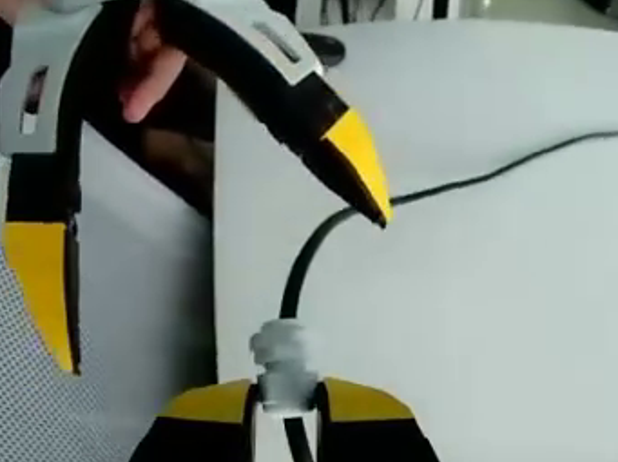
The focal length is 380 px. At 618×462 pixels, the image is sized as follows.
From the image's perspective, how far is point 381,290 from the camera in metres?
0.291

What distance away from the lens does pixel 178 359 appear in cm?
27.7

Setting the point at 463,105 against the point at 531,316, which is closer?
the point at 531,316

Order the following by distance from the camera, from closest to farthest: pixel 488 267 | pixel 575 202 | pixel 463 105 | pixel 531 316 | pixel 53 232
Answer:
1. pixel 53 232
2. pixel 531 316
3. pixel 488 267
4. pixel 575 202
5. pixel 463 105

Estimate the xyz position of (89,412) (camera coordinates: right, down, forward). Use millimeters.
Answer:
(-144, 128, 209)

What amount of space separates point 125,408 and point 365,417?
22.0 centimetres

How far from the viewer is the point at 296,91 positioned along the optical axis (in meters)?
0.140

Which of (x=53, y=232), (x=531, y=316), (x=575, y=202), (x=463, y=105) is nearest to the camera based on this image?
(x=53, y=232)

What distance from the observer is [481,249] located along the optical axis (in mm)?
305

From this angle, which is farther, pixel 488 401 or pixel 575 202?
pixel 575 202

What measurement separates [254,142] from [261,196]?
73mm

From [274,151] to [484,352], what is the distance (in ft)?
0.874

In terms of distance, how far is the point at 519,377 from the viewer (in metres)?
0.244

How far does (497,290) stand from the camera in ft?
0.930

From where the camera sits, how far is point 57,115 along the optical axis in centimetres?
10.0

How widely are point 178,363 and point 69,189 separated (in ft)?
0.679

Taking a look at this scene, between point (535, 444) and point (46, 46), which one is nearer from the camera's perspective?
point (46, 46)

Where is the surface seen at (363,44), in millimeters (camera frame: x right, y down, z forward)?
(79, -253, 480)

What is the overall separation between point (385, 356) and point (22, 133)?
0.831 feet

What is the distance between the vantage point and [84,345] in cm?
22.6

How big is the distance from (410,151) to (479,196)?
82 millimetres

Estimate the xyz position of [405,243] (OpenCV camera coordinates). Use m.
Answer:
(0.080, 0.011, 0.312)

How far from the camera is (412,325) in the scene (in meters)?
0.274
